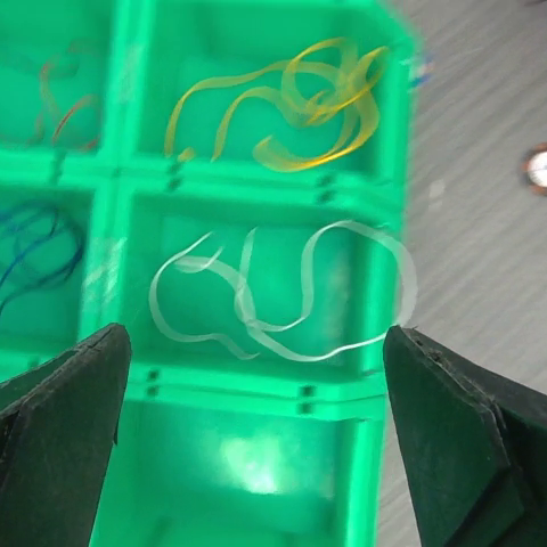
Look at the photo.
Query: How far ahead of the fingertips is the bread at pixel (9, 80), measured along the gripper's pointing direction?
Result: I'd need a view that shows the bread, and this one doesn't.
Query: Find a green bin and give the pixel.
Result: (246, 382)
